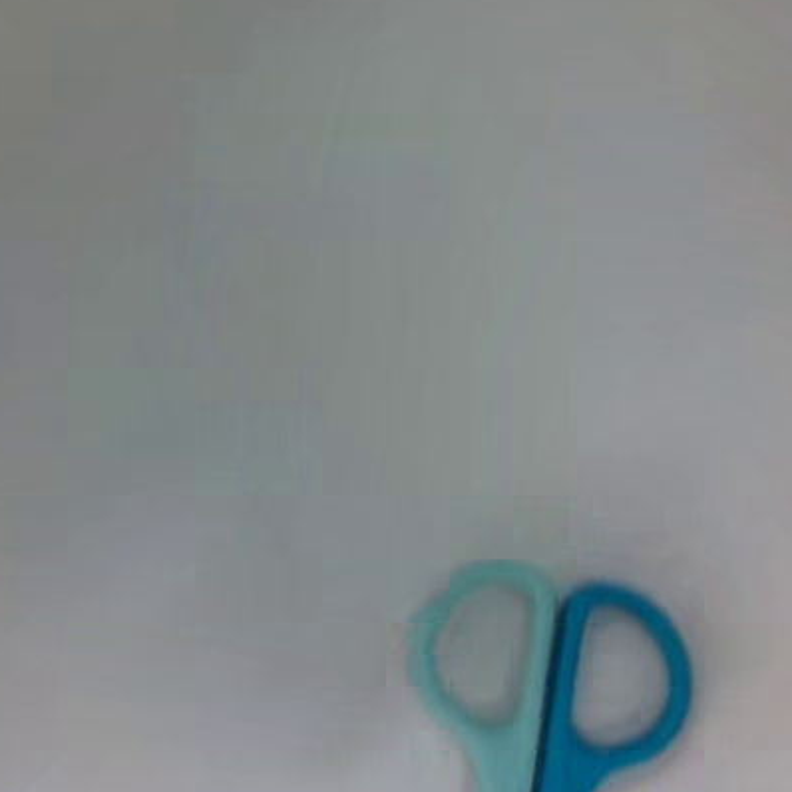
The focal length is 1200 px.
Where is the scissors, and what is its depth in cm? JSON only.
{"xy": [532, 759], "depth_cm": 23.6}
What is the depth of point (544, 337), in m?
0.258
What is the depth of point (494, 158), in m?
0.272
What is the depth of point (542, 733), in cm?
23.8
